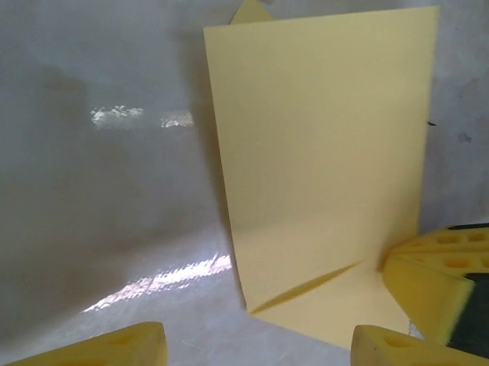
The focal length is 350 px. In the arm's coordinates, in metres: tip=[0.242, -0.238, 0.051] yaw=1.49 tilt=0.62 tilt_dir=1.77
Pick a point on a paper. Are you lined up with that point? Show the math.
Paper: pixel (323, 168)
Going straight down, the gripper lands at: (199, 284)
Gap right in the image ≈ 0.054 m
Gap up in the image ≈ 0.037 m
Image right, in the arm's axes = (cos(yaw), sin(yaw)) = (cos(1.49), sin(1.49)) = (0.081, 0.997)
Image up, in the arm's axes = (-sin(yaw), cos(yaw)) = (-0.997, 0.081)
Move = gap right × image right + gap up × image up = 0.054 × (0.081, 0.997) + 0.037 × (-0.997, 0.081) = (-0.033, 0.057) m
Target = tip + move = (0.242, -0.238) + (-0.033, 0.057) = (0.209, -0.181) m
Length of the move = √((-0.033)² + 0.057²) = 0.066 m
Lined up (within 0.02 m)? 0.066 ≥ 0.02, so no
